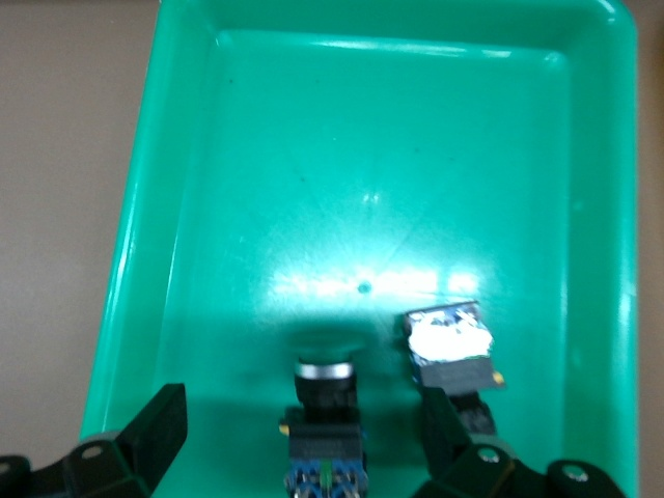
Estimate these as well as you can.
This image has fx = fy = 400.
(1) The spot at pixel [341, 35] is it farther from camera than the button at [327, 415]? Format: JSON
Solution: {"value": true}
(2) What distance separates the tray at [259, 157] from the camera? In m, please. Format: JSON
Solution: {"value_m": 0.227}
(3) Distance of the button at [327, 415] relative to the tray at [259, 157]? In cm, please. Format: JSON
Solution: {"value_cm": 14.1}
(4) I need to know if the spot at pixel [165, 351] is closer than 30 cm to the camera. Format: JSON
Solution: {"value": true}
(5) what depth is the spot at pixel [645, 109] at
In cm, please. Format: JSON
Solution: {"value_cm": 22.3}
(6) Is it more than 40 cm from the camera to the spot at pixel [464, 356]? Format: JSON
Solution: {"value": false}
